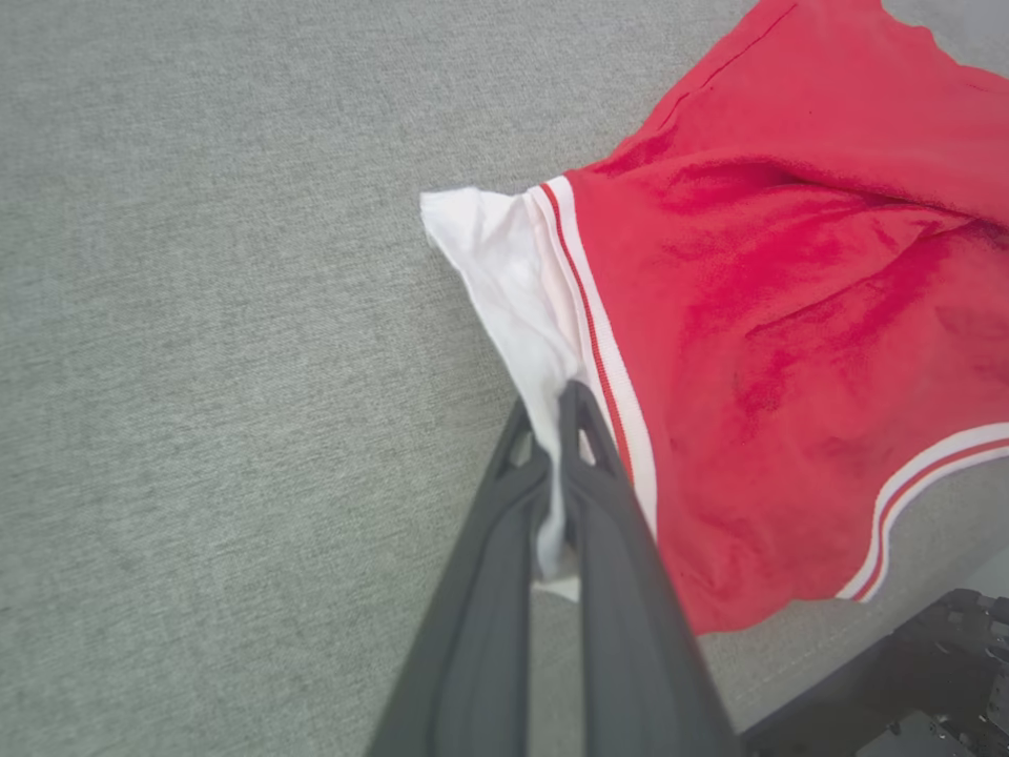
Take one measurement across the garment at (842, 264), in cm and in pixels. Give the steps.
True size ≈ 23.0 cm
Edge pixels: (693, 69), (990, 459)
Apparent size = √((990 - 693)² + (459 - 69)²) = 490 px
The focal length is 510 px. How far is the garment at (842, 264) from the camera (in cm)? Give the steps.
Depth = focal length × true size / apparent size = 510 × 23.0 / 490 = 23.9 cm
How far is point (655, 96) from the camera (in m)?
0.25
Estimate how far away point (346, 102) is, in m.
0.21
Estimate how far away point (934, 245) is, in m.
0.24
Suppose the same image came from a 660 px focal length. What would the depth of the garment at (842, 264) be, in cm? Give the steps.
Depth = focal length × true size / apparent size = 660 × 23.0 / 490 = 31.0 cm
